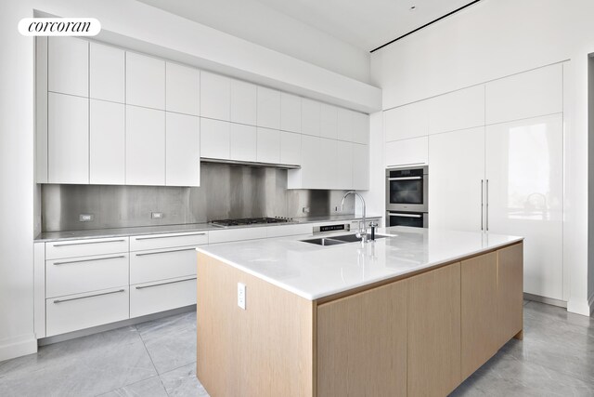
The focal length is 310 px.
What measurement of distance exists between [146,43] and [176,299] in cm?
236

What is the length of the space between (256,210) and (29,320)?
2.50 meters

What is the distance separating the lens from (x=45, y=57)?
248 cm

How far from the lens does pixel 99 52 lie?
271 centimetres

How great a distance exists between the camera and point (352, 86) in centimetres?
453

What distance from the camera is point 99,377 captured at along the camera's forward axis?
2.00 meters

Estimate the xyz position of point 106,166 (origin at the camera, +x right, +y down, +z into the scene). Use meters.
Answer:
(-1.71, -0.28, 2.78)

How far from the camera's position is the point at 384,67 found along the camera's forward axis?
495cm

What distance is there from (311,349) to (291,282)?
239 mm

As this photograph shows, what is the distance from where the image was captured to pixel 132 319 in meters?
2.79

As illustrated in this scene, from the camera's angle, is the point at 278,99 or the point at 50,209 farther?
the point at 278,99

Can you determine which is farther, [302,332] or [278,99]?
[278,99]

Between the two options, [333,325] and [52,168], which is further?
[52,168]

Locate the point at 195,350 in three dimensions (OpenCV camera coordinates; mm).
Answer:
(-771, 1147, 2350)

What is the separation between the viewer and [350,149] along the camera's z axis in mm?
4902

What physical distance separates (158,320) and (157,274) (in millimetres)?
464

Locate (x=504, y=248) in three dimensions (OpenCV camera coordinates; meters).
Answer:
(1.47, 0.35, 2.19)

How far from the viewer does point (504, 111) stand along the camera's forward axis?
3.56 m

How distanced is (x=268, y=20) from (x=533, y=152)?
3462 mm

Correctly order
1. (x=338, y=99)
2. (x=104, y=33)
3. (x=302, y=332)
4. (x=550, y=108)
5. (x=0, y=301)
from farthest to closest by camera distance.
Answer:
(x=338, y=99) → (x=550, y=108) → (x=104, y=33) → (x=0, y=301) → (x=302, y=332)

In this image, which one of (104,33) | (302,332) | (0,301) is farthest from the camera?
(104,33)

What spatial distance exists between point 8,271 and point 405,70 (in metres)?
5.04

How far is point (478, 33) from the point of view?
3811 millimetres
